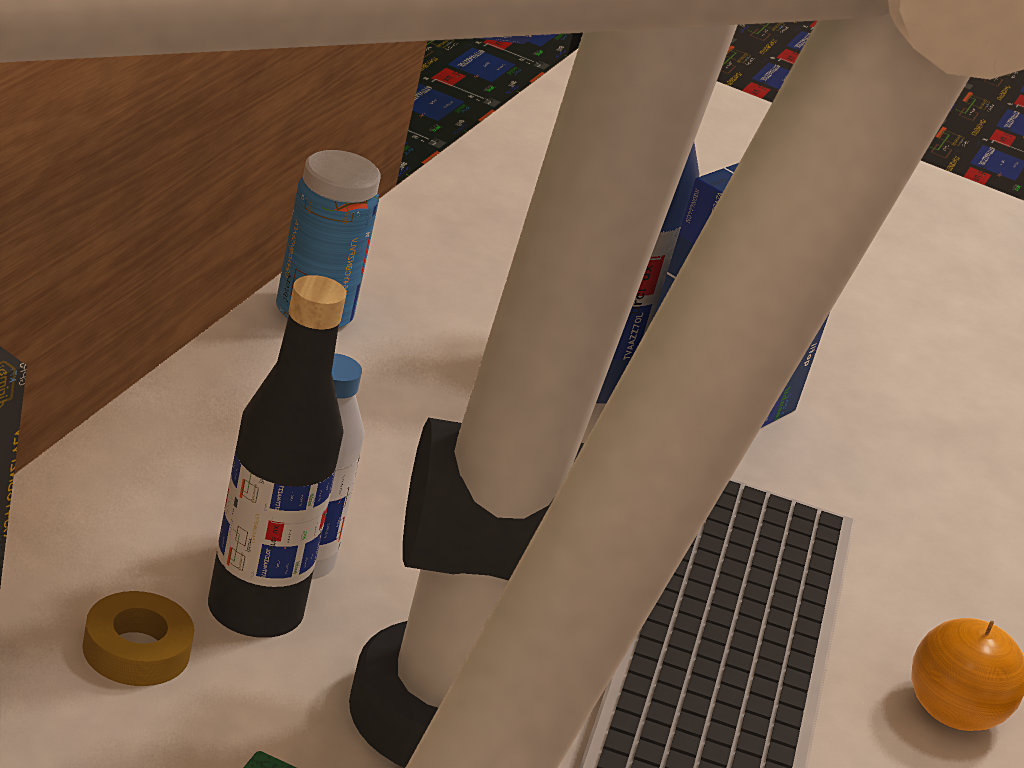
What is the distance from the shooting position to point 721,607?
1403 millimetres

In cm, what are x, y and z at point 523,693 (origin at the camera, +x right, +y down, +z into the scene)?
(0.4, 12.0, 83.4)

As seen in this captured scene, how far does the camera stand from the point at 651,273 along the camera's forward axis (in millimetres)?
1555

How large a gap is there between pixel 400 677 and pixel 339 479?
141 millimetres

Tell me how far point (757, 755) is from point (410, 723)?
219mm

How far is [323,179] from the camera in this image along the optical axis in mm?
1541

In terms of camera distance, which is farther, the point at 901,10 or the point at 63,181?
the point at 63,181

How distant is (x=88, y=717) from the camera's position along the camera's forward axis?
1211 mm

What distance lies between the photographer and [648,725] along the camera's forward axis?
4.220 feet

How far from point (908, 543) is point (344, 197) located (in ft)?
1.564

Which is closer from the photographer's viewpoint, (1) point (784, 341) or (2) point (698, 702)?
(1) point (784, 341)

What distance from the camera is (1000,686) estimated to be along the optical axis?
133.8 cm

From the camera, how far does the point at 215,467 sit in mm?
1436

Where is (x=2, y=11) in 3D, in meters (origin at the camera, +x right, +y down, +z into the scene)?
(-0.148, -0.108, 0.623)

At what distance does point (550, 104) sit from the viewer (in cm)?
203.9

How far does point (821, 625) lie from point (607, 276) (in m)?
0.475

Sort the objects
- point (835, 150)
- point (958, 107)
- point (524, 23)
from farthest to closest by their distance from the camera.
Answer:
1. point (958, 107)
2. point (835, 150)
3. point (524, 23)
